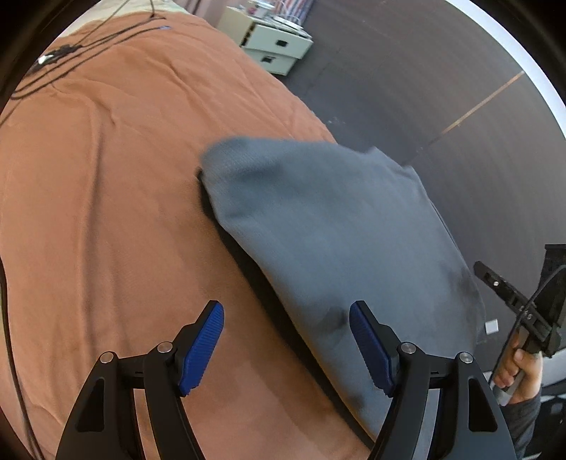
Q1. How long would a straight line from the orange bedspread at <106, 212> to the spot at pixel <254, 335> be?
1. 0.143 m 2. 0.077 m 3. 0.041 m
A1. 1

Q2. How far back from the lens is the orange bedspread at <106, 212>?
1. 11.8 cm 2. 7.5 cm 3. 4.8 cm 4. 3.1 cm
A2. 1

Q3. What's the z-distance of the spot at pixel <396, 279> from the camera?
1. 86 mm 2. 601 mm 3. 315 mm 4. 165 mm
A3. 4

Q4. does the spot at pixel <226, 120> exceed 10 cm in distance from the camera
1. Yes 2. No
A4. 1

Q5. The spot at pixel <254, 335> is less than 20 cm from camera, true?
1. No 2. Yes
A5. 2

